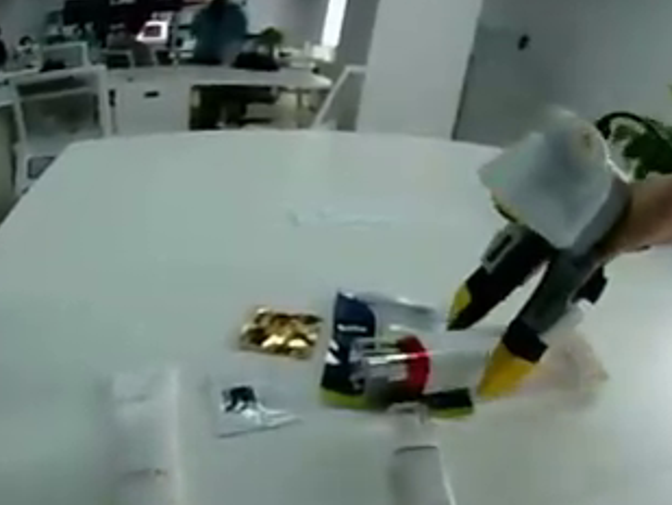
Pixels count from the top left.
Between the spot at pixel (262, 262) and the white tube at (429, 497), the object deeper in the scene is the spot at pixel (262, 262).
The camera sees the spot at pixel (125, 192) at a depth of 680 mm.
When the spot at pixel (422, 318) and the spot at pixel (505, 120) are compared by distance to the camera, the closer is the spot at pixel (422, 318).
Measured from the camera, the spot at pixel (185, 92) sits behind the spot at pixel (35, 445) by 1927 mm.
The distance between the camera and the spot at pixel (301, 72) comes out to 2897 mm.
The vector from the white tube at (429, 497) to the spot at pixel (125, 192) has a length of 643 mm.
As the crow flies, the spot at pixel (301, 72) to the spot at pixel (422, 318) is 2789 mm.
